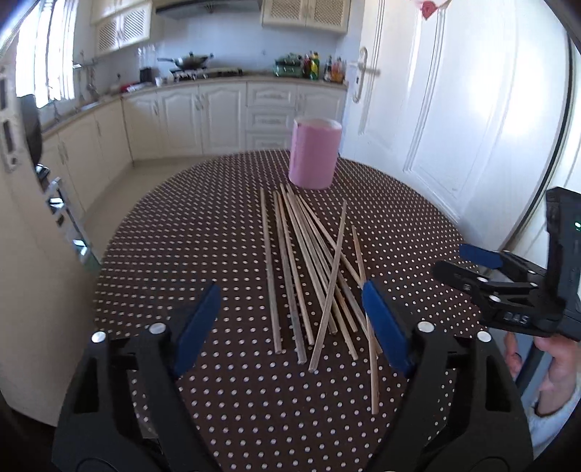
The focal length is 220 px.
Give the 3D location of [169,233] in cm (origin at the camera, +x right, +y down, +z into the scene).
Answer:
(-15.6, 1.1, 25.4)

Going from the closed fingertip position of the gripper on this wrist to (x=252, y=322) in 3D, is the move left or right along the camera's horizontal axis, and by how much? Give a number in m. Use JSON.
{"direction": "left", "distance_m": 0.035}

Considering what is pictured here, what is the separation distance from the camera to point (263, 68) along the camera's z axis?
1.800 metres

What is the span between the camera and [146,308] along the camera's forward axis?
17.5 centimetres

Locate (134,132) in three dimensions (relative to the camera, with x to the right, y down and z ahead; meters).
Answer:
(-1.468, -0.859, 1.577)

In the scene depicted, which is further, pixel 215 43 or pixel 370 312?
pixel 215 43

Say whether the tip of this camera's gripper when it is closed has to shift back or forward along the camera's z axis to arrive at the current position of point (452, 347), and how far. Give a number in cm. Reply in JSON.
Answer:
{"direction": "back", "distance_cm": 7.5}

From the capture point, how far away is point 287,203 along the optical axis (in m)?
0.324

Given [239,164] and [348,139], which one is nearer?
[239,164]

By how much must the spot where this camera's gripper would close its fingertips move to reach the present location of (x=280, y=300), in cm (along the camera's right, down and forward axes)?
(-1.1, 3.6, 7.4)

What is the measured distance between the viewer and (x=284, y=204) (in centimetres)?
32.3

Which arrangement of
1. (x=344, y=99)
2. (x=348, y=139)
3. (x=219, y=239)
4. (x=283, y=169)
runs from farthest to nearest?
(x=344, y=99)
(x=348, y=139)
(x=283, y=169)
(x=219, y=239)

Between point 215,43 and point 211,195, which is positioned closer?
point 211,195

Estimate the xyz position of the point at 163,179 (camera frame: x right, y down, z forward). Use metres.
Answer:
(-1.041, -0.368, 1.588)

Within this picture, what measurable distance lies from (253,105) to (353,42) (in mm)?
994

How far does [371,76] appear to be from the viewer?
67.7 cm

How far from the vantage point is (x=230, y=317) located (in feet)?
0.602

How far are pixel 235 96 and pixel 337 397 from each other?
1.890 m

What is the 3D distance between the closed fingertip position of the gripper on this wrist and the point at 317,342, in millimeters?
78

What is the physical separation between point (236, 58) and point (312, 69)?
0.768 meters

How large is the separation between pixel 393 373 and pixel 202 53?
249.5cm

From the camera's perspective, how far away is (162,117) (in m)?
1.555

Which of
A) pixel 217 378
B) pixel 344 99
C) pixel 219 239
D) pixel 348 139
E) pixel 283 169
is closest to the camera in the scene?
pixel 217 378

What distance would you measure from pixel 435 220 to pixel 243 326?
347mm

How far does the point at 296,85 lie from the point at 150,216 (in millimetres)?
1685

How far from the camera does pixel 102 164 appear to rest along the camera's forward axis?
1.271m

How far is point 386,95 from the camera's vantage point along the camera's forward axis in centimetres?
62.6
